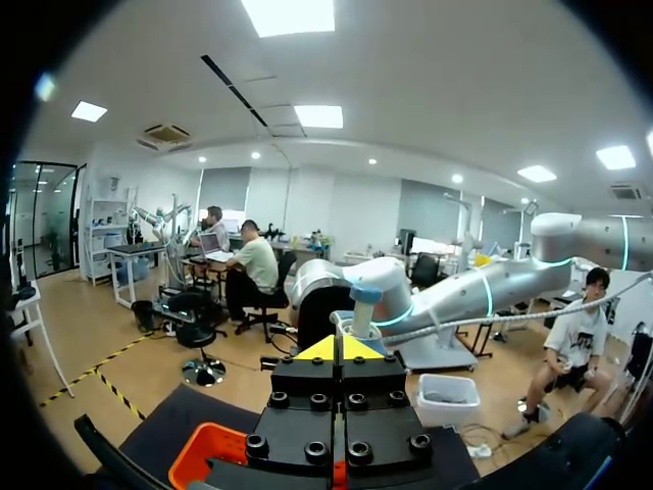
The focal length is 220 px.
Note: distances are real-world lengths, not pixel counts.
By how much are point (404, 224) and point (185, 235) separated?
4496 mm

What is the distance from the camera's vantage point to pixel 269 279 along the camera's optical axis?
6.746 ft

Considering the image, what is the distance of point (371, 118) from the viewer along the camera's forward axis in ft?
7.838

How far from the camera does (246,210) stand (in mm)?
5023

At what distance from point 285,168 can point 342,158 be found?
1.652m

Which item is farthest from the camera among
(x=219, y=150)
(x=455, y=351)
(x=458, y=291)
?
(x=219, y=150)

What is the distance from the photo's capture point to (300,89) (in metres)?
1.801

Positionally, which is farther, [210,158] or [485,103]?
[210,158]

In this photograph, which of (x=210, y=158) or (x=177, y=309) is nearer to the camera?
(x=177, y=309)

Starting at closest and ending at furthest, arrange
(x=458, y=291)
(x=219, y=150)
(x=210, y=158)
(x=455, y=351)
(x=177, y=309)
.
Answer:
(x=458, y=291) → (x=177, y=309) → (x=455, y=351) → (x=219, y=150) → (x=210, y=158)

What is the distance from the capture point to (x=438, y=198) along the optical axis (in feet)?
15.947

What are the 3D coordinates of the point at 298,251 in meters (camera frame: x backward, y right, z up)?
(-3.532, -0.625, 0.049)

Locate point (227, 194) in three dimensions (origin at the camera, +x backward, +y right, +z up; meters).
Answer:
(-5.010, -2.867, 1.577)

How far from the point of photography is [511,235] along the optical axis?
473.4 centimetres

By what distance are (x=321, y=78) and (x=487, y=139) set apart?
2200mm

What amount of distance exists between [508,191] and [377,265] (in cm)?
515.7

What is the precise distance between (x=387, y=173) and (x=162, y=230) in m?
4.429

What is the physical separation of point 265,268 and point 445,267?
360.9 cm

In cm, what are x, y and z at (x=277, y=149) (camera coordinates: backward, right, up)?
(-361.5, -111.4, 196.9)

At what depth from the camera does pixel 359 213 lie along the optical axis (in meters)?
4.931

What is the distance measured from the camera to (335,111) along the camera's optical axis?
2.236 meters

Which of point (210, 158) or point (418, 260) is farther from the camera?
point (210, 158)

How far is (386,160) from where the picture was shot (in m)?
3.707
